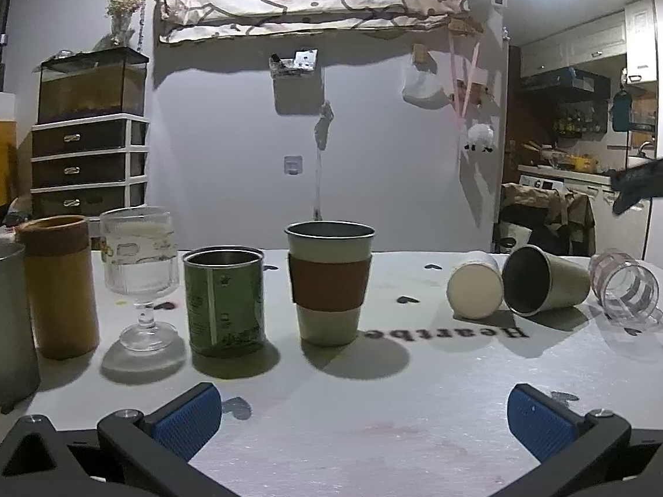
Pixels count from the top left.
- Is the white paper cup near (328, 253) more than 160 millimeters in width? Write 1 for yes and 0 for no.
- 0
- Report the longest visible dimension of the white paper cup near (328, 253).
- 121 millimeters
- Estimate the distance between the camera and the white paper cup near (328, 253).
- 367 millimeters
- Estimate the camera's range to the green can.
- 344 millimeters
